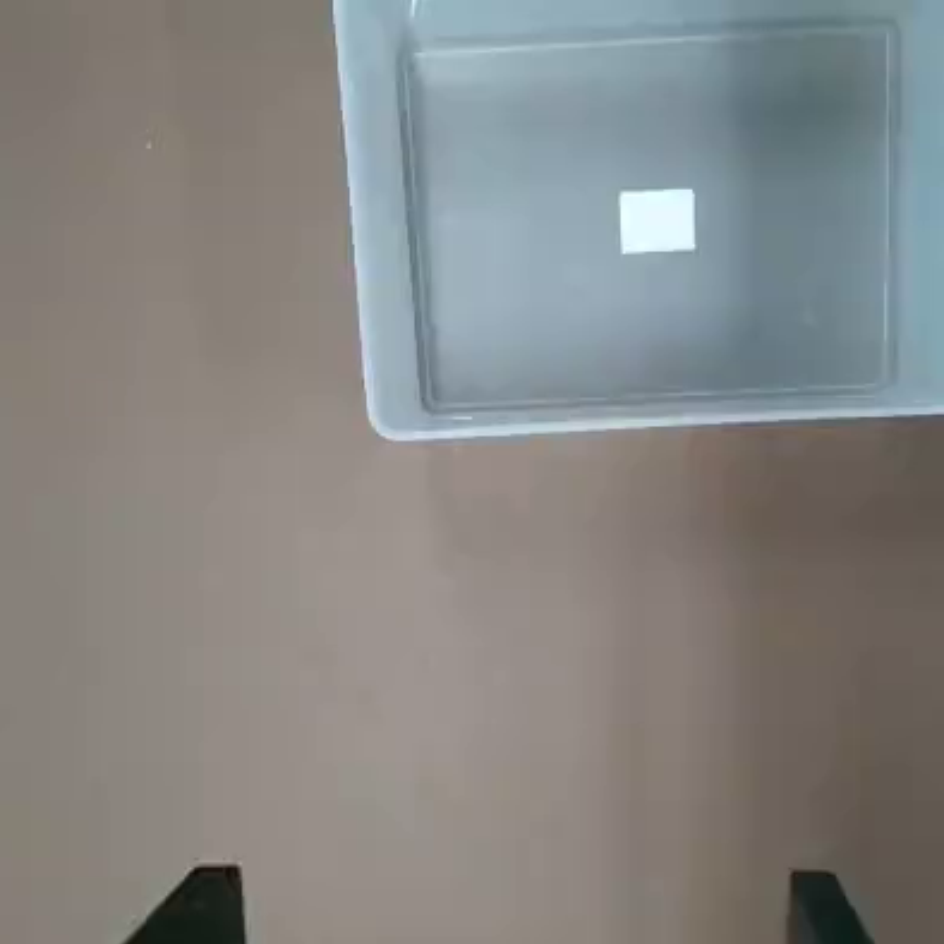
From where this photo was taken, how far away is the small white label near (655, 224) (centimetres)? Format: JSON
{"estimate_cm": 56.9}
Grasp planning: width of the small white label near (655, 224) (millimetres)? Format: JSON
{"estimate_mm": 44}
